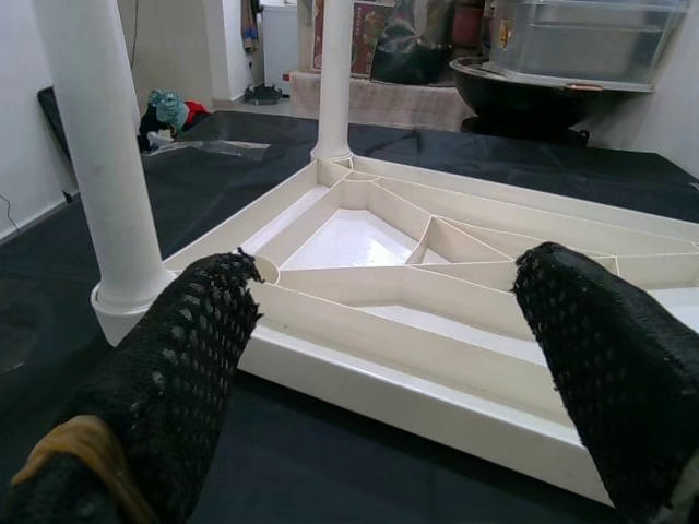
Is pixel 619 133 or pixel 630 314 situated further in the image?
pixel 619 133

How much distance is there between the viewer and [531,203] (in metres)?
0.463

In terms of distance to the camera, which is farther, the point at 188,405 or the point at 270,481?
the point at 270,481

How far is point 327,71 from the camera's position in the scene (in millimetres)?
488

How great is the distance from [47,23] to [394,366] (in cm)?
23.9

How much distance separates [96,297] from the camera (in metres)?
0.272

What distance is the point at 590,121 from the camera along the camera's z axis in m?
0.948

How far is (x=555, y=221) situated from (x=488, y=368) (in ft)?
0.795

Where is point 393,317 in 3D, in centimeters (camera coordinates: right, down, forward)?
(2.9, 4.1, 30.7)

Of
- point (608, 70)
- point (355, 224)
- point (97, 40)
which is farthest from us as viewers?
point (608, 70)

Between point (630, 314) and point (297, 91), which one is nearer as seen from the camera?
point (630, 314)

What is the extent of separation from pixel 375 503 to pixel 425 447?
4.2 cm

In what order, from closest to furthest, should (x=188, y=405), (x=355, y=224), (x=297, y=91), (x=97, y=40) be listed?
(x=188, y=405) < (x=97, y=40) < (x=355, y=224) < (x=297, y=91)

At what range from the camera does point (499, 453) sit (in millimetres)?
223

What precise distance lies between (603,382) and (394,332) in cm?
18.3

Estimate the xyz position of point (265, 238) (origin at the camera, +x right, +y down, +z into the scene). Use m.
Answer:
(-0.076, -0.017, 0.395)

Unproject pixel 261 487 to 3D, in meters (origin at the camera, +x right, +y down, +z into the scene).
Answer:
(-0.043, 0.110, 0.212)

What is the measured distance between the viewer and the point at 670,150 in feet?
2.555

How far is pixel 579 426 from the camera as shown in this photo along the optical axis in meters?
0.079

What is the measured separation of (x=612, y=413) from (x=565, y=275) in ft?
0.083

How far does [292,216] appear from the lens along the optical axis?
441 millimetres

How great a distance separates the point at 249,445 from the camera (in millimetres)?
230

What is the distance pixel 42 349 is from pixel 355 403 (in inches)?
8.01
